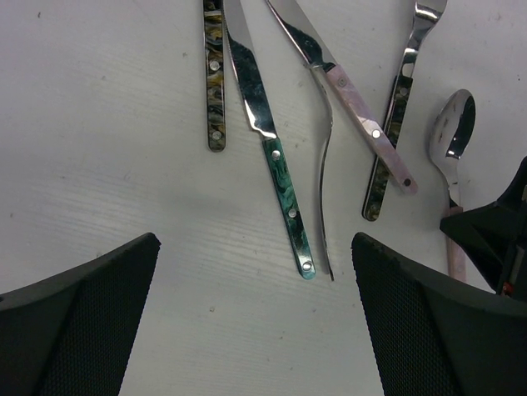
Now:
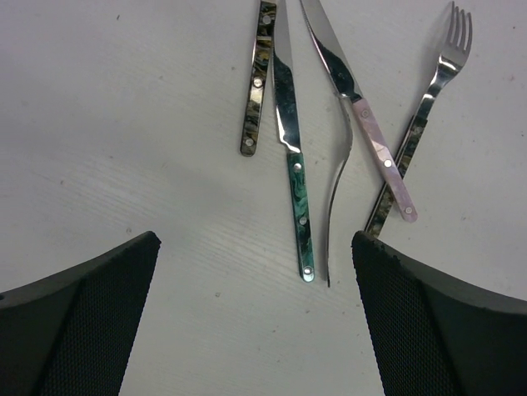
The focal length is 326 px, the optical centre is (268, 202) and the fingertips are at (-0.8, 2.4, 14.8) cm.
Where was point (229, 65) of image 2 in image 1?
[179, 52]
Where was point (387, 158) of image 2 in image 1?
[374, 128]
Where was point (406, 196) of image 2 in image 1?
[402, 167]
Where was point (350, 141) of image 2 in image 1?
[330, 116]
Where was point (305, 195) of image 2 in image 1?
[289, 184]
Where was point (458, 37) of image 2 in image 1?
out of view
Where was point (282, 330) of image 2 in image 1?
[290, 335]
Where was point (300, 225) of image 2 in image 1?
[290, 218]
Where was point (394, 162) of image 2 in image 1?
[383, 132]
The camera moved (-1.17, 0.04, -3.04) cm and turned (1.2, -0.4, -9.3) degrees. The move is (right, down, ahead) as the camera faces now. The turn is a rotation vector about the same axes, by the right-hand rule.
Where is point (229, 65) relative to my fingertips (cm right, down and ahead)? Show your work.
Match in image 1: (179, 52)
Lens distortion: small
With the camera's turn undone = (179, 52) rotated by (-1.2, 0.4, 9.3) degrees = (207, 48)
Parallax in x = 207 - 229 = -22 px
Pixels from centre = 207 - 268 = -61 px
Depth = (focal length * move right - pixels from centre * move ahead) / parallax = (326 * (-1.17) - (-61) * (-3.04)) / (-22) = (-381.42 - 185.44) / (-22) = -566.86 / (-22) = 25.8 cm
Right of the camera = (x - centre x) * depth / focal length = (229 - 268) * 25.8 / 326 = -3.1 cm
Down from the camera = (y - centre y) * depth / focal length = (65 - 202) * 25.8 / 326 = -10.8 cm
From the fingertips = (right, down, depth) - fingertips = (-3.1, -10.8, 25.8) - (-0.8, 2.4, 14.8) = (-2.3, -13.2, 11.0) cm
If I closed now, would that point be between the fingertips? no
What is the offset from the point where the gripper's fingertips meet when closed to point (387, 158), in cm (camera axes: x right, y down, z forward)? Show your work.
Match in image 1: (374, 128)
Lens distortion: small
With the camera's turn undone = (374, 128) rotated by (-1.2, 0.4, 9.3) degrees = (386, 153)
Parallax in y = 153 - 158 = -5 px, too small to triangulate
Depth by eye ≈ 27.3 cm
Right of the camera = (x - centre x) * depth / focal length = (387 - 268) * 27.3 / 326 = 10.0 cm
Down from the camera = (y - centre y) * depth / focal length = (158 - 202) * 27.3 / 326 = -3.7 cm
From the fingertips = (right, down, depth) - fingertips = (10.0, -3.7, 27.3) - (-0.8, 2.4, 14.8) = (10.8, -6.1, 12.5) cm
If I closed now, would that point be between the fingertips? no
